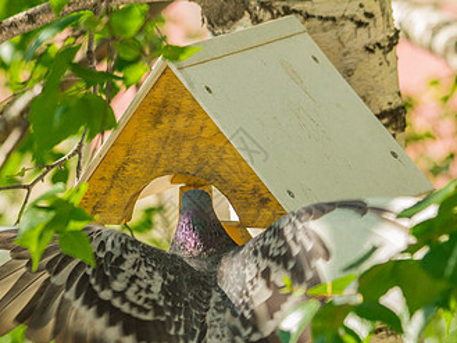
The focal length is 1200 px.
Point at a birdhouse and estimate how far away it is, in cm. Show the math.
Position in the image: (252, 136)
Opposite edges: (115, 131), (404, 153)
Span in pixels = √((404 − 115)² + (153 − 131)²) = 290 px
True span ≈ 27.0 cm
Depth = focal length × true span ÷ span in pixels = 1200 × 27.0 ÷ 290 = 111.7 cm
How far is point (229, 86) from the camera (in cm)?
108.4
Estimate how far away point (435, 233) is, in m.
0.758
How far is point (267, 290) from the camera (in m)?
1.020
